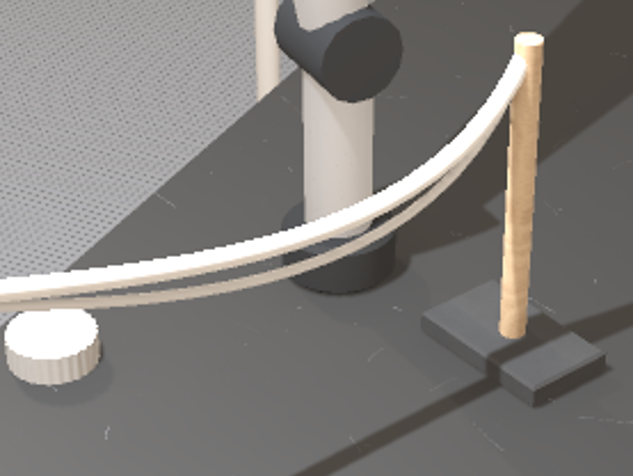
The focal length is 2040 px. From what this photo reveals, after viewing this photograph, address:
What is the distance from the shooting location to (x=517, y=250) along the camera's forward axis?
1186 mm

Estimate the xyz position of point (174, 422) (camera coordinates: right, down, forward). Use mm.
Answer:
(-82, 107, 1179)

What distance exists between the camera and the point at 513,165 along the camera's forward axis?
115.8 cm

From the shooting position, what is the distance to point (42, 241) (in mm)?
2461

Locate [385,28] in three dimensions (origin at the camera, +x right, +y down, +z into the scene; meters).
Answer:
(0.040, -0.122, 1.201)

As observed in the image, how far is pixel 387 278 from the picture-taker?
4.273 ft

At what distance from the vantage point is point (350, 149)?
1.245 meters

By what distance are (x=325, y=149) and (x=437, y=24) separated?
38.1cm

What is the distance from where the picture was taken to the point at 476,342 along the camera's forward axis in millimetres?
1217

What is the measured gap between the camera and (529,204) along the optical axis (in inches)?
46.08

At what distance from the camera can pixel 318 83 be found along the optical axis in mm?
1215

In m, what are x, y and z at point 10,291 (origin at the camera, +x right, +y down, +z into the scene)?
(-0.143, 0.025, 0.958)

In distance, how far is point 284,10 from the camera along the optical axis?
4.027ft
